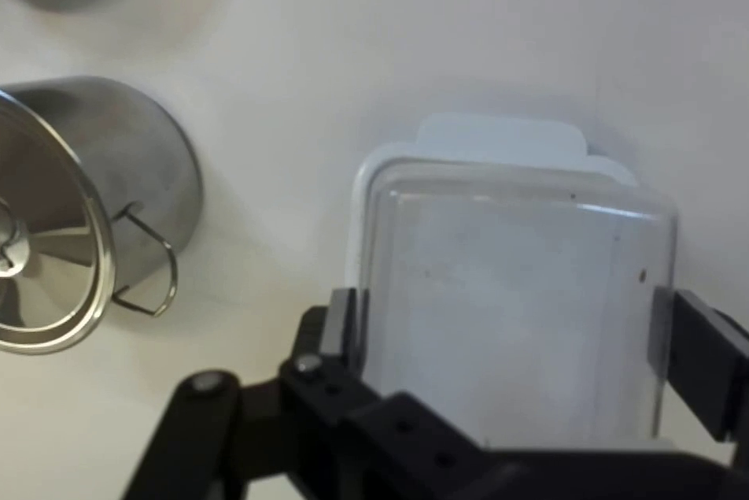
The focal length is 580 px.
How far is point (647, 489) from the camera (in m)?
0.089
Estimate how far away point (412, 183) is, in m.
0.177
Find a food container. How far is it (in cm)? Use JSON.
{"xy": [513, 234], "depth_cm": 17.2}
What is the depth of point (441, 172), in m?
0.177
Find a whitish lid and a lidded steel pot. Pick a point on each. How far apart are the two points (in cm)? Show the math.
Whitish lid: at (499, 137), depth ≈ 21.7 cm
Lidded steel pot: at (31, 205), depth ≈ 19.8 cm
Gap in the image plane ≈ 16.6 cm
Depth gap = 21.7 - 19.8 = 1.9 cm
Straight-line distance = √(gap in the image plane² + depth gap²) = √(16.6² + 1.9²) = 16.7 cm
